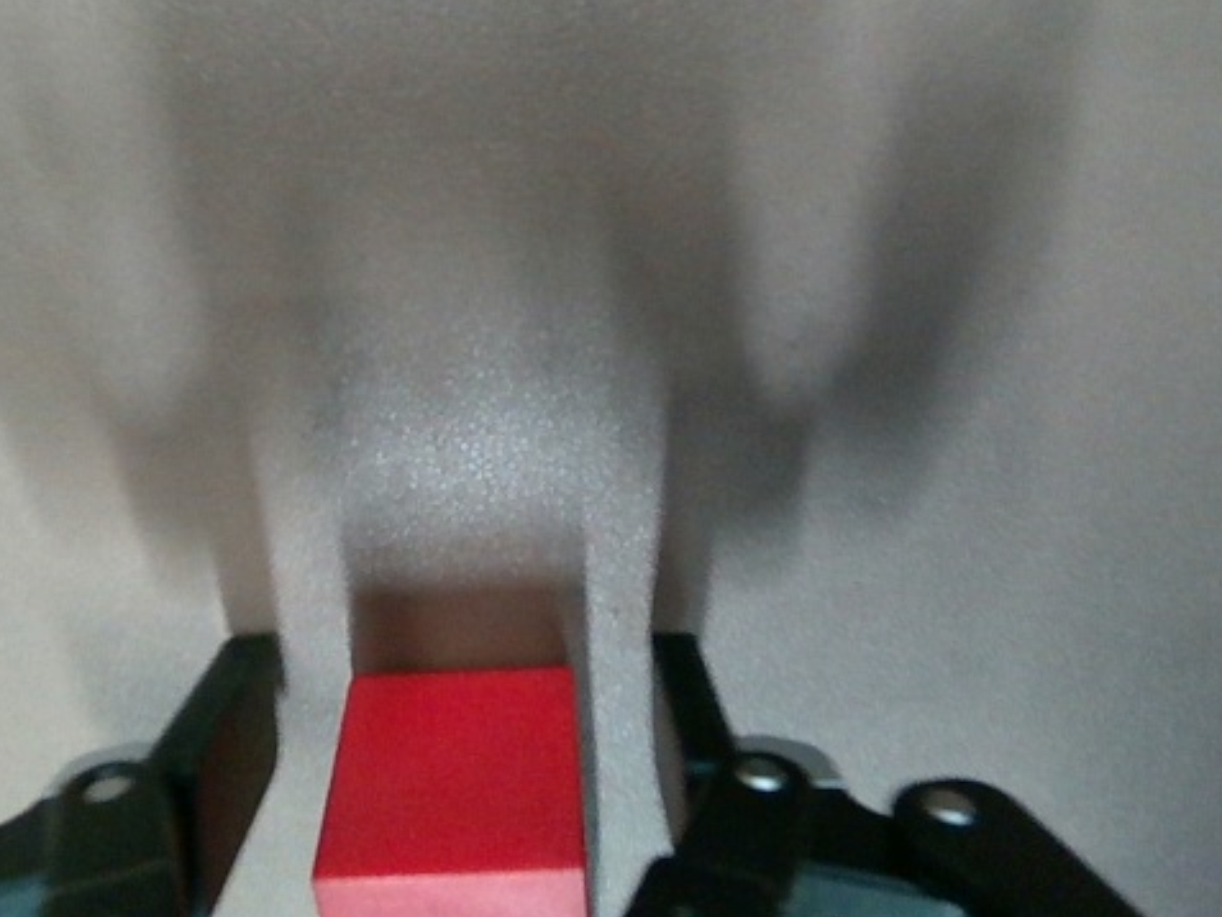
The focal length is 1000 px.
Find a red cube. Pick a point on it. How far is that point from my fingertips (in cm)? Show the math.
Where the fingertips would meet: at (460, 677), depth ≈ 16.4 cm
Red cube: at (449, 774), depth ≈ 13.5 cm
Forward = object depth - fingertip depth = 13.5 - 16.4 = -2.9 cm
Right of the fingertips ≈ 0.0 cm
Down from the fingertips ≈ 0.3 cm
Total distance = √(forward² + right² + down²) = √((-2.9)² + 0.0² + 0.3²) = 2.9 cm
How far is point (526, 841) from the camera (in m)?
0.125
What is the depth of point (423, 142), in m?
0.120
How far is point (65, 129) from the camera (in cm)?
11.9
